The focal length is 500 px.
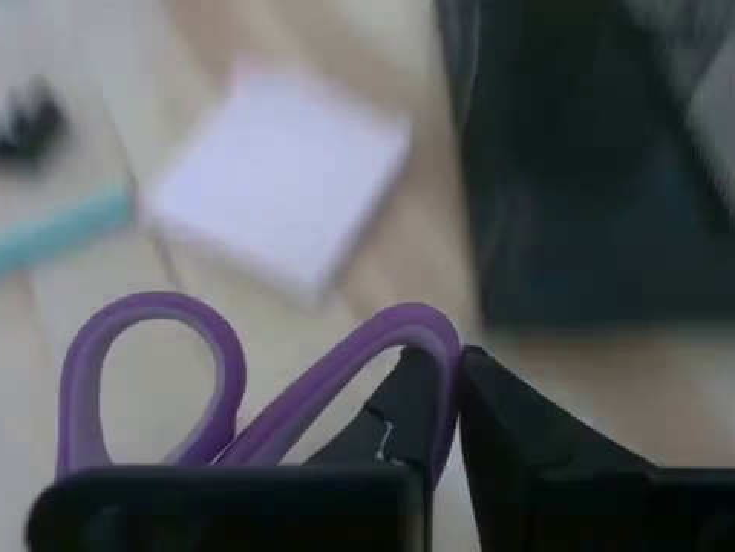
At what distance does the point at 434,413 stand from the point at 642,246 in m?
0.140

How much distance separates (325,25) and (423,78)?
0.064m

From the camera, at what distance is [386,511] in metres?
0.035

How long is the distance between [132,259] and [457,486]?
133 millimetres

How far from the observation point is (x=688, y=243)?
6.94 inches

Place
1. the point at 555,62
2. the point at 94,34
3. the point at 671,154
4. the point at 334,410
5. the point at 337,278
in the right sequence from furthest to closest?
the point at 94,34 → the point at 555,62 → the point at 671,154 → the point at 337,278 → the point at 334,410

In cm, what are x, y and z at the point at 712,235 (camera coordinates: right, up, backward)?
(13.0, 1.5, -17.8)

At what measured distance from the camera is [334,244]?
174mm

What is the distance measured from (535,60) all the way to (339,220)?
13.2cm

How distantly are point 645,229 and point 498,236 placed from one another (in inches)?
2.23

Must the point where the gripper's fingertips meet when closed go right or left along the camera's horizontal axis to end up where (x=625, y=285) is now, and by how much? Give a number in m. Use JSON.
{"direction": "right", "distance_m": 0.073}

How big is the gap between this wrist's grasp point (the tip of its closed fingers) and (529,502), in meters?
0.049

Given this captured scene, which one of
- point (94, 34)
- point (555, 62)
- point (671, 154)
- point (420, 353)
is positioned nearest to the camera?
point (420, 353)

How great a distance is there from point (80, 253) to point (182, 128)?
0.225 feet

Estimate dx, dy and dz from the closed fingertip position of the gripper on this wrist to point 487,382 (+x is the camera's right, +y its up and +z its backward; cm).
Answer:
(0.3, 0.1, 2.4)

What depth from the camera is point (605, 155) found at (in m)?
0.199

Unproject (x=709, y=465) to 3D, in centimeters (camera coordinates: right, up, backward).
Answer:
(10.2, -5.6, -14.0)

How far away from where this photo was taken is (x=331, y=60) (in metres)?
0.240

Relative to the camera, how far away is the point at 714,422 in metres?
0.146

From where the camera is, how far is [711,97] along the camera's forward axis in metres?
0.220

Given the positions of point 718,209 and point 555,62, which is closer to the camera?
point 718,209

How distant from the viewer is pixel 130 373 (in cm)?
15.8

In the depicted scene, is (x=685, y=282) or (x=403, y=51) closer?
(x=685, y=282)

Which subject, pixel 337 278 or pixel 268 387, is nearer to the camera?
pixel 268 387

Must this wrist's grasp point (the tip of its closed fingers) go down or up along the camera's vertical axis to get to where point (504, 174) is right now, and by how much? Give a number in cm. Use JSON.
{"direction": "up", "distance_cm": 6.0}

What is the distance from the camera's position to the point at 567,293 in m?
0.166

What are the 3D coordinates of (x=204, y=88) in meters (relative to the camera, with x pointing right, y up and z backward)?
(-0.073, 0.085, -0.229)
